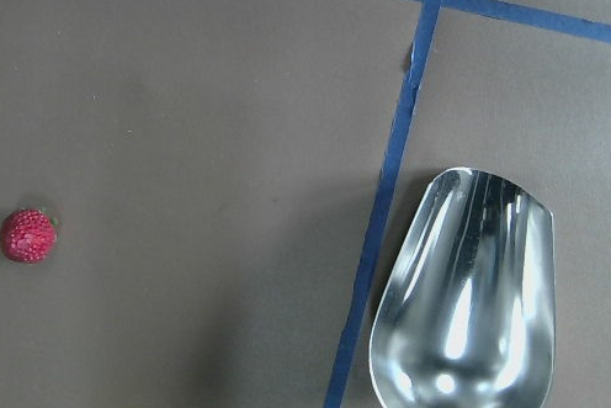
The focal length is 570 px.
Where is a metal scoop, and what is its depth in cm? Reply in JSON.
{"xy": [462, 334], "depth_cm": 31.4}
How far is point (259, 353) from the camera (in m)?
0.35
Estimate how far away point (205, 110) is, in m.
0.34
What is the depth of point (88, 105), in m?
0.34
